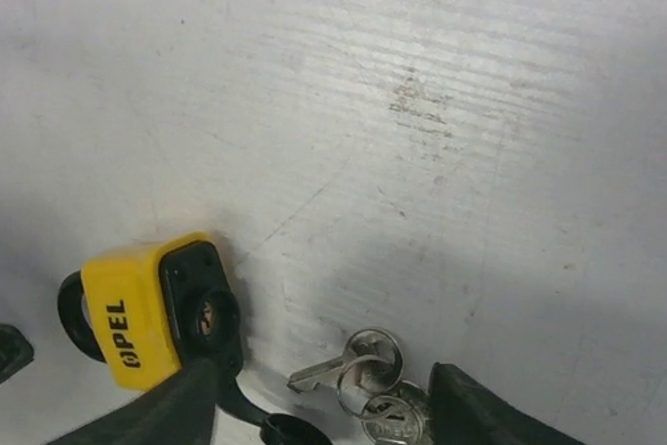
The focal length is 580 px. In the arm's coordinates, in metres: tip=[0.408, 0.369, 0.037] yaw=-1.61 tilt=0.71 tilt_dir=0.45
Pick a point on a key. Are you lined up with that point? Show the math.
Key: at (371, 342)
Going straight down, the gripper lands at: (352, 343)
Offset right in the picture ≈ 0.006 m
Offset up in the picture ≈ 0.001 m
Picture right, in the arm's axes = (cos(yaw), sin(yaw)) = (cos(-1.61), sin(-1.61)) = (-0.039, -0.999)
Picture up, in the arm's axes = (-sin(yaw), cos(yaw)) = (0.999, -0.039)
Move = offset right × picture right + offset up × picture up = 0.006 × (-0.039, -0.999) + 0.001 × (0.999, -0.039) = (0.001, -0.006) m
Target = tip + move = (0.408, 0.369) + (0.001, -0.006) = (0.409, 0.363) m
Length of the move = √(0.001² + (-0.006)²) = 0.006 m
Lined up (within 0.02 m)? 0.006 < 0.02, so yes
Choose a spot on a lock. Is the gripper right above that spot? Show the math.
Lock: at (148, 307)
Going straight down, the gripper lands at: (352, 343)
Offset right in the picture ≈ -0.050 m
Offset up in the picture ≈ 0.013 m
Picture right, in the arm's axes = (cos(yaw), sin(yaw)) = (cos(-1.61), sin(-1.61)) = (-0.039, -0.999)
Picture up, in the arm's axes = (-sin(yaw), cos(yaw)) = (0.999, -0.039)
Move = offset right × picture right + offset up × picture up = -0.050 × (-0.039, -0.999) + 0.013 × (0.999, -0.039) = (0.015, 0.049) m
Target = tip + move = (0.408, 0.369) + (0.015, 0.049) = (0.423, 0.418) m
Length of the move = √(0.015² + 0.049²) = 0.051 m
Lined up (within 0.02 m)? 0.051 ≥ 0.02, so no
